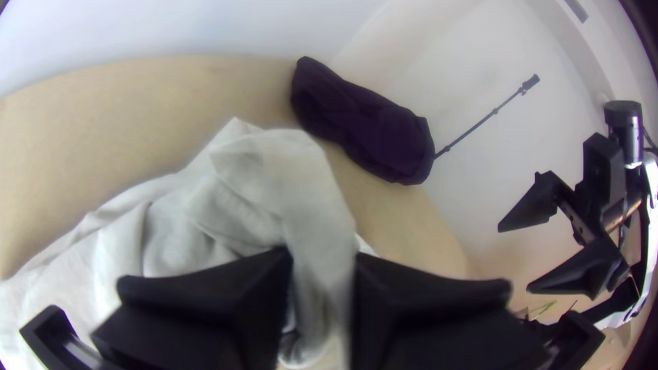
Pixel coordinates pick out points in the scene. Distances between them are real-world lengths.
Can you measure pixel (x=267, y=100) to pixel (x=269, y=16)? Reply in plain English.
approx 274 mm

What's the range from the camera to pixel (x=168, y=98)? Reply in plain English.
The camera is 195 mm from pixel (x=168, y=98).

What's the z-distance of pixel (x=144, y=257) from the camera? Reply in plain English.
Around 109 mm.

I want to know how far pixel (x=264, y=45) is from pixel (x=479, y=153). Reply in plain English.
Looks like 1351 mm.

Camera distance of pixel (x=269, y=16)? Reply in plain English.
Maybe 410 mm.

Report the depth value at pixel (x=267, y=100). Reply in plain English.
Around 303 mm.

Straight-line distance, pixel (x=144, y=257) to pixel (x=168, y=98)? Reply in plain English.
About 170 mm, straight-line.

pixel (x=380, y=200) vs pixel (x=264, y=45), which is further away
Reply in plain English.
The farther one is pixel (x=264, y=45).

